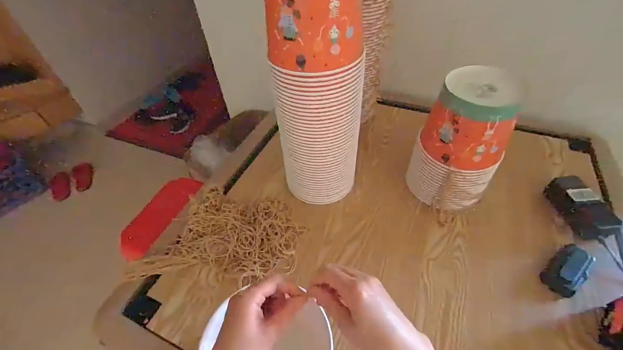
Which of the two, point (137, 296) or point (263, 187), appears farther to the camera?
point (263, 187)

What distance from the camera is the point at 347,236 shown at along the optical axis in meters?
0.582

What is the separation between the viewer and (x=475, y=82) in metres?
0.502

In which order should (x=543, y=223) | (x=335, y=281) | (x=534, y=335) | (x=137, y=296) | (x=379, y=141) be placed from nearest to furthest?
1. (x=335, y=281)
2. (x=534, y=335)
3. (x=137, y=296)
4. (x=543, y=223)
5. (x=379, y=141)

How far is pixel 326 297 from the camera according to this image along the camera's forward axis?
0.994 ft

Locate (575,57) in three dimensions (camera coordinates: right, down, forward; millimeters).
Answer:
(712, -316, 755)

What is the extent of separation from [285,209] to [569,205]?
576mm

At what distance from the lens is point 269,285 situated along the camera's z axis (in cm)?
30.6

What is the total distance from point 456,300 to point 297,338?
0.281 metres

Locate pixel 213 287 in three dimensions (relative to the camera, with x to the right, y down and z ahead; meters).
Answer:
(-0.180, 0.208, 0.516)

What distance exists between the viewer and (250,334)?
0.899ft

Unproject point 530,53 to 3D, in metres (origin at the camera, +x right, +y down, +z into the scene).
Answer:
(0.674, -0.373, 0.863)

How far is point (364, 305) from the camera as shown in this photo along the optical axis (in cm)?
27.6

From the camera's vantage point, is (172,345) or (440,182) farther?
(440,182)

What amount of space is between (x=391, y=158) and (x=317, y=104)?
1.066 feet

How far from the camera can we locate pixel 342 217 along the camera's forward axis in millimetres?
616

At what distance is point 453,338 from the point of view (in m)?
0.451

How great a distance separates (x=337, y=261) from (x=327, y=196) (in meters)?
0.135

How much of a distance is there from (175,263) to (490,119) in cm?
61.3

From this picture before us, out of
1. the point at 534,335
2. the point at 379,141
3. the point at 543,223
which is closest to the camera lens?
the point at 534,335

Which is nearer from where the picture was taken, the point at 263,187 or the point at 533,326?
the point at 533,326

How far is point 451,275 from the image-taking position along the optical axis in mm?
518

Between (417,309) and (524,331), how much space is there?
16.3 centimetres
